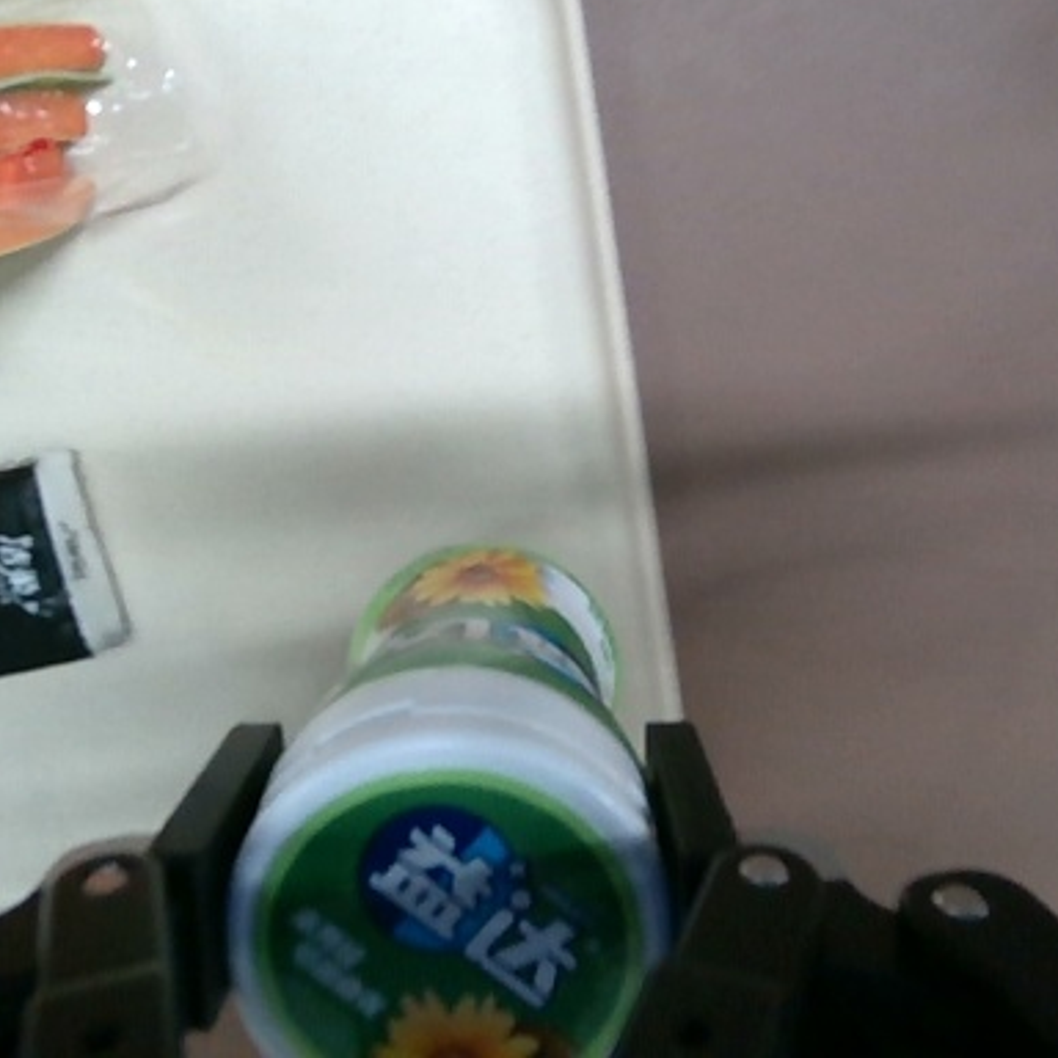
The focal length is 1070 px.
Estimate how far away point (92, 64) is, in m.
0.27
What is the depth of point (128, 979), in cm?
8.6
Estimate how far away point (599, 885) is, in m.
0.12
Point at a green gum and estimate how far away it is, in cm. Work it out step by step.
Pixel: (461, 797)
Opposite edges: (260, 803), (648, 803)
Size in the image = 648 − 260 = 388 px
Actual size ≈ 4.6 cm
Distance from the camera = focal length × actual size ÷ size in the image = 1070 × 4.6 ÷ 388 = 12.7 cm
